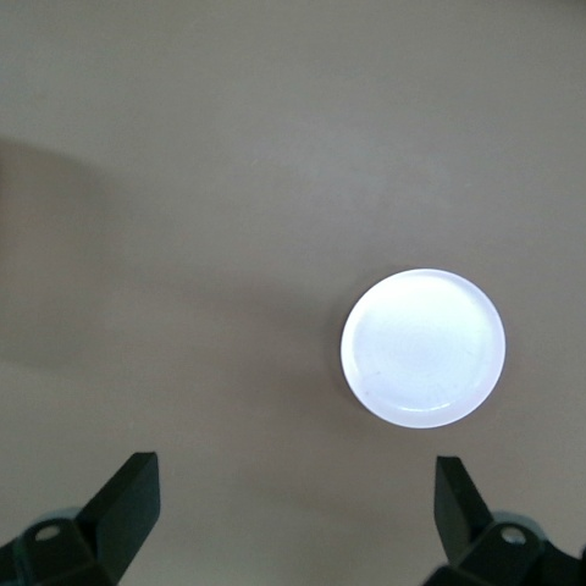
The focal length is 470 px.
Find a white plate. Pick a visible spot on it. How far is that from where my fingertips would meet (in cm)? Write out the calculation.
Where the fingertips would meet: pixel (301, 466), depth: about 16.4 cm
White plate: pixel (423, 342), depth: about 54.6 cm
Ahead = object depth - fingertip depth = 54.6 - 16.4 = 38.2 cm
Right of the fingertips: about 11.5 cm
Down from the fingertips: about -0.5 cm
Distance = sqrt(ahead^2 + right^2 + down^2) = sqrt(38.2^2 + 11.5^2 + (-0.5)^2) = 39.9 cm
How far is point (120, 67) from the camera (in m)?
0.520
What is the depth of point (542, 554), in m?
0.100
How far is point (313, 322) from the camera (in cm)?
55.1
